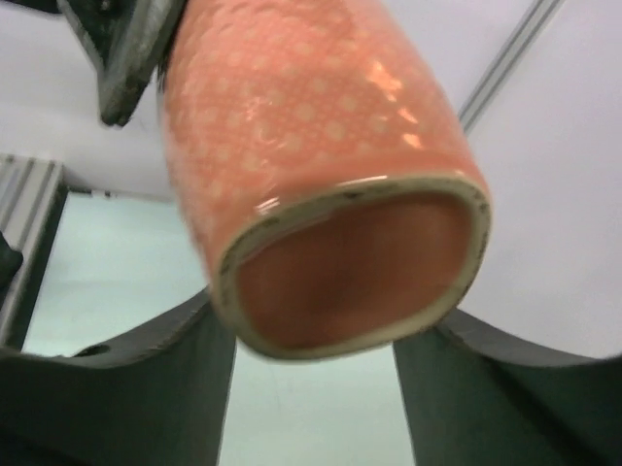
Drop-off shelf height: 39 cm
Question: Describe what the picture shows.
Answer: A coral-pink cup with a pale dotted pattern is seen tilted with its base towards the camera, above dark gripper fingers and a pale surface.

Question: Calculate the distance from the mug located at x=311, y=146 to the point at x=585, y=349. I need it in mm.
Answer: 629

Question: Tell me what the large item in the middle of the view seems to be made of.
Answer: Glazed ceramic

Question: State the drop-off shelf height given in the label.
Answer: The drop-off shelf height is 39 cm.

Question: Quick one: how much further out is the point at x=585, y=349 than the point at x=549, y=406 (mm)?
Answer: 474

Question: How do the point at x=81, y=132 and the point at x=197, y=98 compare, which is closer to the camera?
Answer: point at x=197, y=98

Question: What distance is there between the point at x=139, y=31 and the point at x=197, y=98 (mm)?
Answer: 27

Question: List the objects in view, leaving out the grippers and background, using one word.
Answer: Cup

